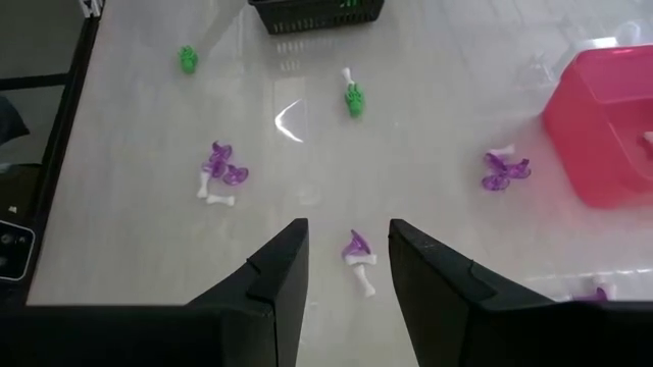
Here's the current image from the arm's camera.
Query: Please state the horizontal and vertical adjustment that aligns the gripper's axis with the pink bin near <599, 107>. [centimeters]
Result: Aligning the claw with the pink bin near <599, 107> in gripper coordinates takes 19.7 centimeters right and 2.0 centimeters up.
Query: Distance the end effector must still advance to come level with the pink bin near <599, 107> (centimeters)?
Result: 15.8 centimeters or so.
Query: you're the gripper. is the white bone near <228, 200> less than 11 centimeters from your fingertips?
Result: no
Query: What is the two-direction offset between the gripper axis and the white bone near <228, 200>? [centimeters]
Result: The in-plane displacement from the gripper axis to the white bone near <228, 200> amounts to 9.8 centimeters left and 6.5 centimeters down.
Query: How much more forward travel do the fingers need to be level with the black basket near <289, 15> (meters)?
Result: Looks like 0.307 meters.
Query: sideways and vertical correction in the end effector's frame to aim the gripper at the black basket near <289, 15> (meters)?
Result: The gripper should go 0.050 meters left and 0.098 meters up.
